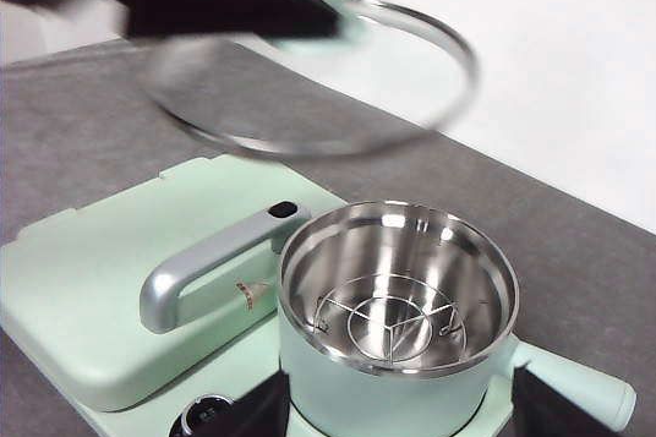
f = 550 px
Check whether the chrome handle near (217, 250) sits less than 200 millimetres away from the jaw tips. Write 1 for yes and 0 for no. 0
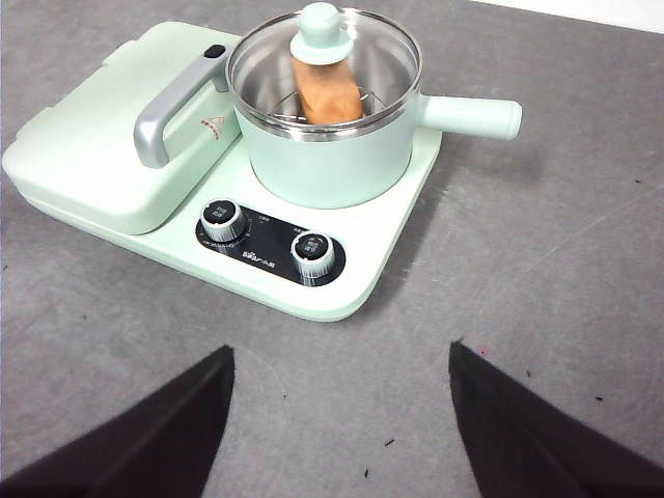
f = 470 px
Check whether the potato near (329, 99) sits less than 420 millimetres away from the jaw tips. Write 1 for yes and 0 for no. 1
